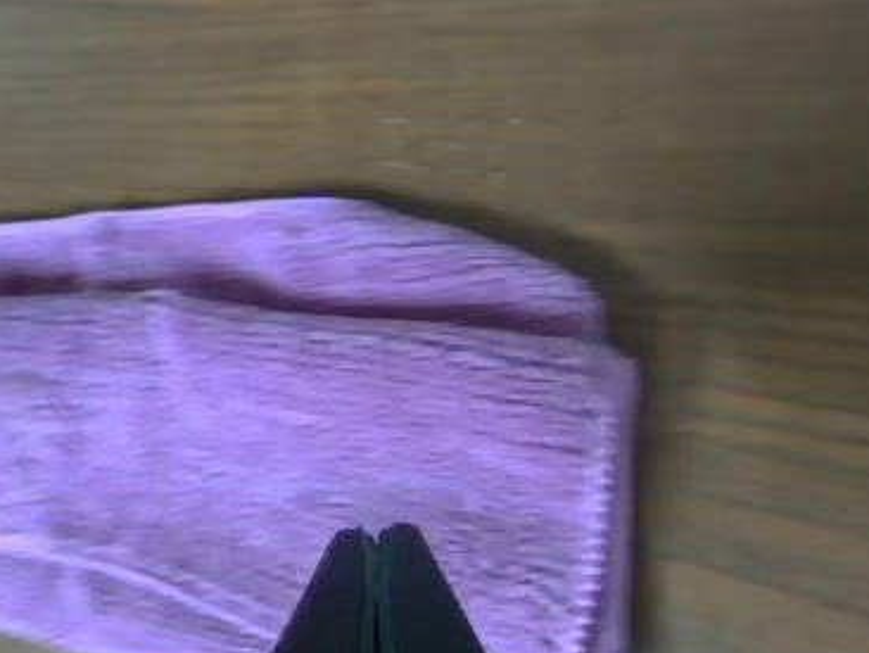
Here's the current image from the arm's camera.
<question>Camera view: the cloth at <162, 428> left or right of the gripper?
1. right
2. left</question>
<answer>2</answer>
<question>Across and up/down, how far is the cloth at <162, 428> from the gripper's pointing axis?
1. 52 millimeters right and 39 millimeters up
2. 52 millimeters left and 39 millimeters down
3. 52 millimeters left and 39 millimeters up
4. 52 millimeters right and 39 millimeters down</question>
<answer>2</answer>
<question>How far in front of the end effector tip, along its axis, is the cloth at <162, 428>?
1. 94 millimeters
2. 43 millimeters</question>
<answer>1</answer>
